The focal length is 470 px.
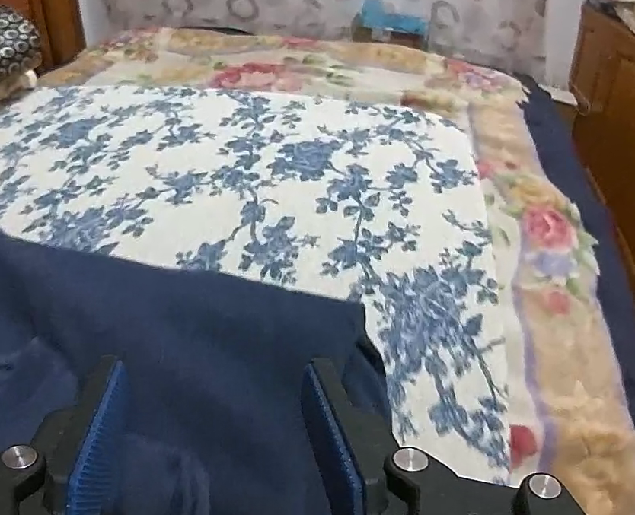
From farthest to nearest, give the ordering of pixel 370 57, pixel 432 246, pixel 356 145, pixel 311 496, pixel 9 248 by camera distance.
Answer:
1. pixel 370 57
2. pixel 356 145
3. pixel 432 246
4. pixel 9 248
5. pixel 311 496

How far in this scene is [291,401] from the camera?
0.203m

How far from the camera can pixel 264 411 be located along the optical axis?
0.198 metres

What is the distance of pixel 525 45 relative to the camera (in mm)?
1836

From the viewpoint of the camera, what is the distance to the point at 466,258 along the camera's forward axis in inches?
11.57

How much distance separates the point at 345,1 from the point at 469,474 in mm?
2114

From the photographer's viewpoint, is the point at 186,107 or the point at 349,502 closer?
the point at 349,502

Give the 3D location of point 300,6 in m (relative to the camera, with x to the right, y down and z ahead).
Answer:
(-0.031, -1.147, 1.945)

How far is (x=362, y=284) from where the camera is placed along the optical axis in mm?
273

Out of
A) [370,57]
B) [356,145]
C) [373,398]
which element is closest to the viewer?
[373,398]

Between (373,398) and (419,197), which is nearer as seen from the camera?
(373,398)

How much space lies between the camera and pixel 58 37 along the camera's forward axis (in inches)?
50.48

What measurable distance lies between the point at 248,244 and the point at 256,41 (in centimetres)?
130.8

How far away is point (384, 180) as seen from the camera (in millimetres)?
355

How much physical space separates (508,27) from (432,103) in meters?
1.090

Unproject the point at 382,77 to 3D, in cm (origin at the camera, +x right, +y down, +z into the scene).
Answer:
(19.7, -49.3, 123.3)

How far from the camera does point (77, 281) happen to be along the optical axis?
0.230 meters

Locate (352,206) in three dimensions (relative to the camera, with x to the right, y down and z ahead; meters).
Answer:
(0.025, -0.035, 0.328)

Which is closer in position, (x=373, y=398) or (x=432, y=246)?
(x=373, y=398)

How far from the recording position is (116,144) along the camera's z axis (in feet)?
1.240

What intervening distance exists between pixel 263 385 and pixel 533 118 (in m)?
1.208

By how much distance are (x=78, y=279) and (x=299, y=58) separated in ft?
4.052

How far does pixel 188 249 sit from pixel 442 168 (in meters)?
0.215
